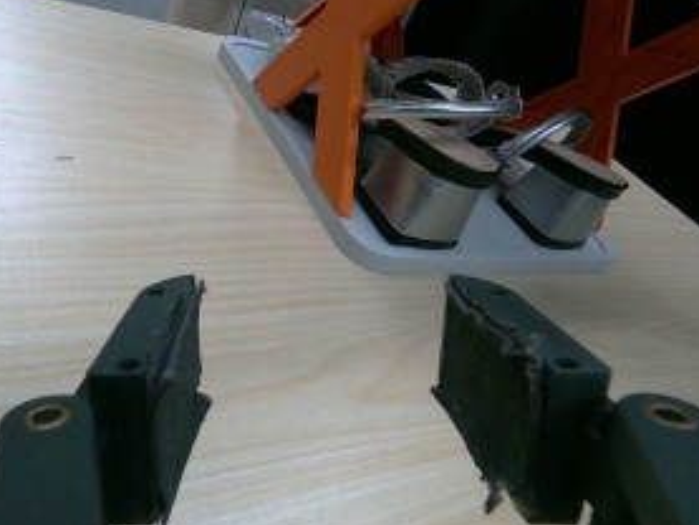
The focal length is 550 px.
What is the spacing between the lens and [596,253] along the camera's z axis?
408mm

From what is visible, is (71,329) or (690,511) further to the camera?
(71,329)

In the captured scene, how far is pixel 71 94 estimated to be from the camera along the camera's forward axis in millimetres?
291

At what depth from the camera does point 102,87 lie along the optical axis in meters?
0.312

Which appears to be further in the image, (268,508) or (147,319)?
(268,508)

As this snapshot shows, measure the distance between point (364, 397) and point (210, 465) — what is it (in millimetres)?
73

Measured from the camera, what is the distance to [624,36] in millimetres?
404

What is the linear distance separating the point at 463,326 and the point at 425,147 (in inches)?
7.59

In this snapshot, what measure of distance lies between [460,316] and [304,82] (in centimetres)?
25.6

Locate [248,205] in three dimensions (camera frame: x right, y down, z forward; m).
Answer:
(-0.054, -0.030, 0.287)

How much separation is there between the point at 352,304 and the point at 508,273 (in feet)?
0.433

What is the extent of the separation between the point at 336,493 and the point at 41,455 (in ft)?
0.467

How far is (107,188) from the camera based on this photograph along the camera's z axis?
0.806 feet

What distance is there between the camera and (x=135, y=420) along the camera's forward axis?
68mm

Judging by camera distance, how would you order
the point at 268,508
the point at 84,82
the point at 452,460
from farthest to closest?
the point at 84,82 > the point at 452,460 > the point at 268,508

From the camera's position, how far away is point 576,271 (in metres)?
0.393

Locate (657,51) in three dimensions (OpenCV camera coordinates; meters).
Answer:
(0.201, -0.139, 0.394)

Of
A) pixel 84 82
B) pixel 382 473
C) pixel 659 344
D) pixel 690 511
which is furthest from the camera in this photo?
pixel 659 344

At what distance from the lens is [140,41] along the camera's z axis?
0.382m

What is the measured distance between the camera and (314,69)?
0.314 meters

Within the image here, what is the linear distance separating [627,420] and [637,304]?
1.230 ft

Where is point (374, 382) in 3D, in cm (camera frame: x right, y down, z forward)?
(1.0, 5.0, 23.1)

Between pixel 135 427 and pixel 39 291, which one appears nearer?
pixel 135 427
